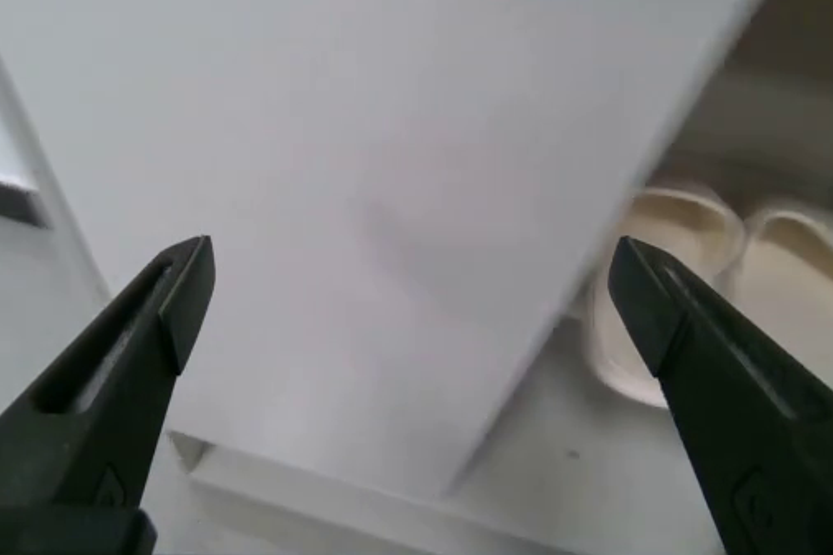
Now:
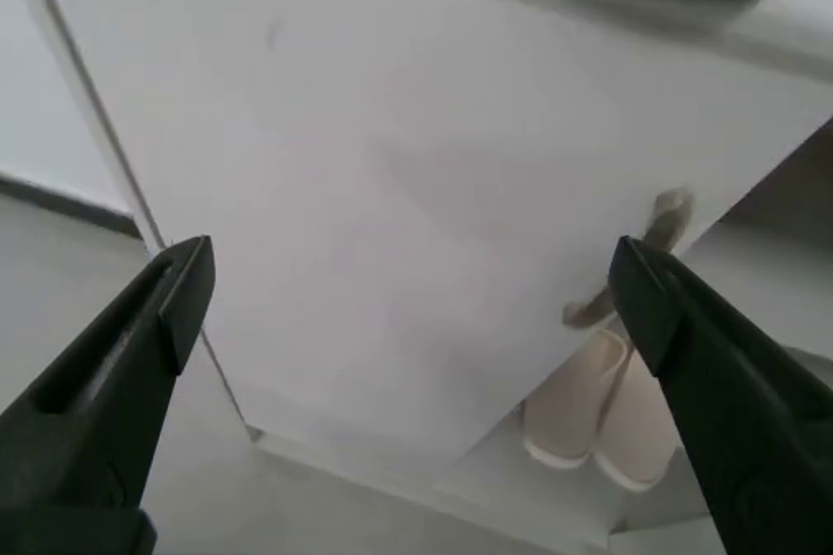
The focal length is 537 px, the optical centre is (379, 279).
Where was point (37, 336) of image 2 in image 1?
out of view
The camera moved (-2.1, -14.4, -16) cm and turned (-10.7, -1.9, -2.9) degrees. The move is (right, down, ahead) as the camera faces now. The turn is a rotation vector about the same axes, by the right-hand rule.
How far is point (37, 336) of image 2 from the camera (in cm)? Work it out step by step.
Match in image 1: out of view, so can't triangulate
Depth by eye ≈ 75.1 cm
